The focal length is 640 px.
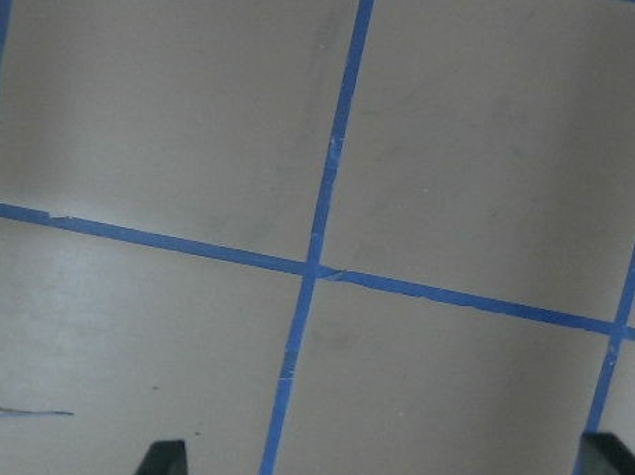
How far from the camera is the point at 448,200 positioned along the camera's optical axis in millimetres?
469

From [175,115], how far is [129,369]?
19.0 centimetres

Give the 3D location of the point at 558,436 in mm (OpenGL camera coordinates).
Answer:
(186, -154, -499)

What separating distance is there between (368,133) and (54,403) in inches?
12.02

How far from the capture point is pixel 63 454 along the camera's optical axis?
492 millimetres

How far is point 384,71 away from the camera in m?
0.45

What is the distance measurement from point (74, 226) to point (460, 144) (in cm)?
28.4

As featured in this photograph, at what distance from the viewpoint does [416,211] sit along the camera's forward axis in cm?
47.0

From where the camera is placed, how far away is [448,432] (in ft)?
1.63

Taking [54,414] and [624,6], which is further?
[54,414]

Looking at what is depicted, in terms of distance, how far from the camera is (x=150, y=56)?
0.45m

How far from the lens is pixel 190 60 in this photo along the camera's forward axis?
45.0 centimetres

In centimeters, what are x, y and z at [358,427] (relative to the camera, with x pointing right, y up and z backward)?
(3.1, -14.4, -49.4)

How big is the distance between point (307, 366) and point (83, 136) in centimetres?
23.2

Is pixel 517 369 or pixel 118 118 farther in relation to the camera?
pixel 517 369

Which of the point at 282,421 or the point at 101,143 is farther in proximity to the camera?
the point at 282,421

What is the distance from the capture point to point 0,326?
0.48m

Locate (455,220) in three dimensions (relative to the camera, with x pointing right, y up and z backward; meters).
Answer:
(0.101, 0.012, -0.471)

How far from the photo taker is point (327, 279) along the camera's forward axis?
18.74 inches

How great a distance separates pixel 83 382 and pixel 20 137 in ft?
0.60

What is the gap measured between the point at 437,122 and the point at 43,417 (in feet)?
1.19
